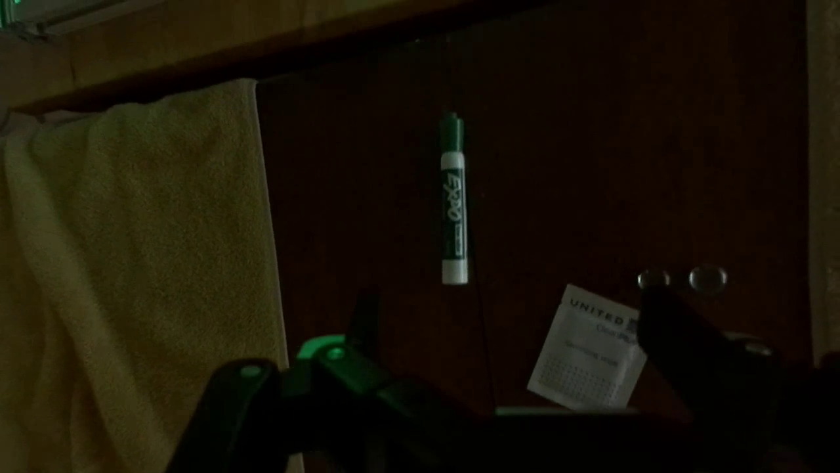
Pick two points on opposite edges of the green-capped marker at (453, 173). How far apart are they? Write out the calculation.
Real size ≈ 12.5 cm
Edges: (453, 112), (455, 285)
Size in pixels = √((455 - 453)² + (285 - 112)²) = 173 px
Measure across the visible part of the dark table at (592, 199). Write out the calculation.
Real size ≈ 38.0 cm
Edges: (275, 239), (807, 172)
Size in pixels = √((807 - 275)² + (239 - 172)²) = 536 px
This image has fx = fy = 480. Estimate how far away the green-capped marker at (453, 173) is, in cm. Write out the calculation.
Distance from the camera = focal length · real size / size in pixels = 480 · 12.5 / 173 = 34.7 cm
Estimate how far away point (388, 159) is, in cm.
37.5
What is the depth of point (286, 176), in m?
0.41
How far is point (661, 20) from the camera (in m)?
0.31
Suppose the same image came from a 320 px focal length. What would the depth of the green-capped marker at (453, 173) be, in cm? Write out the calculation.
Distance from the camera = focal length · real size / size in pixels = 320 · 12.5 / 173 = 23.1 cm
